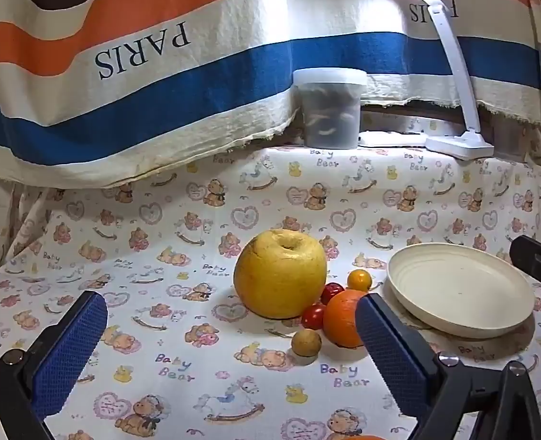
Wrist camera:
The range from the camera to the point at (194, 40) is 294 mm.
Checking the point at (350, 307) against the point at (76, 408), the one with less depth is the point at (76, 408).
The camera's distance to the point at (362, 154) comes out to 366 mm.
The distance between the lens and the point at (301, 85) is 361 mm.
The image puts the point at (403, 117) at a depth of 457 mm.
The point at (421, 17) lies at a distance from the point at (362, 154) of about 306 mm.
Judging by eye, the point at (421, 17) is 375 mm from the camera.
